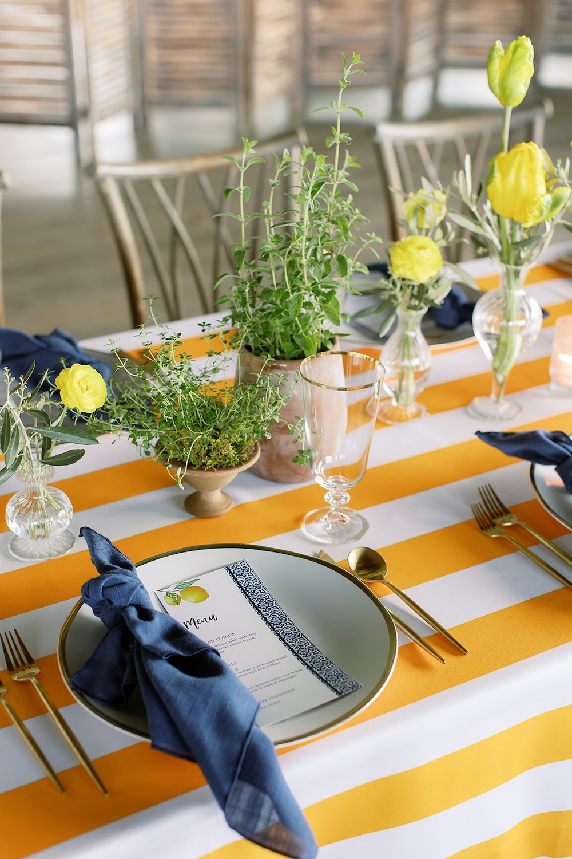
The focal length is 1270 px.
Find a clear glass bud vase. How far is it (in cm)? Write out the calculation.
Position in the image: (504, 338)
Edge pixels: (492, 419), (515, 266)
Span in pixels = sqrt((515 - 492)^2 + (419 - 266)^2) = 155 px
Real span ≈ 16.0 cm
Depth = focal length * real span / span in pixels = 1270 * 16.0 / 155 = 131.1 cm
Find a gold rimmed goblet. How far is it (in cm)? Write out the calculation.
Position in the image: (338, 436)
Edge pixels: (333, 542), (341, 351)
Span in pixels = sqrt((341 - 333)^2 + (542 - 351)^2) = 191 px
Real span ≈ 16.5 cm
Depth = focal length * real span / span in pixels = 1270 * 16.5 / 191 = 109.7 cm
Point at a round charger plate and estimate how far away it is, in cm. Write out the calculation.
Position in the image: (299, 597)
Edge pixels: (60, 633), (394, 628)
Span in pixels = sqrt((394 - 60)^2 + (633 - 628)^2) = 334 px
Real span ≈ 26.3 cm
Depth = focal length * real span / span in pixels = 1270 * 26.3 / 334 = 100.0 cm
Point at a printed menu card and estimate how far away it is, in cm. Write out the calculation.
Position in the image: (257, 640)
Edge pixels: (186, 580), (325, 702)
Span in pixels = sqrt((325 - 186)^2 + (702 - 580)^2) = 185 px
Real span ≈ 14.5 cm
Depth = focal length * real span / span in pixels = 1270 * 14.5 / 185 = 99.5 cm
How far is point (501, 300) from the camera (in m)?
1.31
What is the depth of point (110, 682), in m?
0.92
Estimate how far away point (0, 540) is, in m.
1.13
